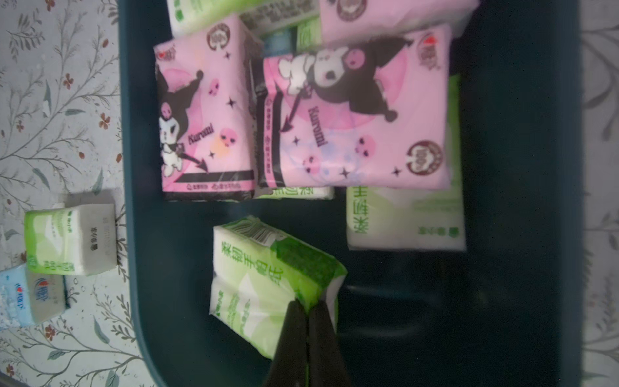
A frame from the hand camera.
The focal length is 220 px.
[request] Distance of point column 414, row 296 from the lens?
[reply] That's 5.2 inches.
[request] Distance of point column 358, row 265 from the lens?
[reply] That's 5.5 inches.
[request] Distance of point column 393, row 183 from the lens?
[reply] That's 3.1 inches.
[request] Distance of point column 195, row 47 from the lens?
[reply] That's 3.7 inches.
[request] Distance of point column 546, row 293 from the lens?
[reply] That's 2.6 inches.
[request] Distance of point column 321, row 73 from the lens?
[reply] That's 3.2 inches.
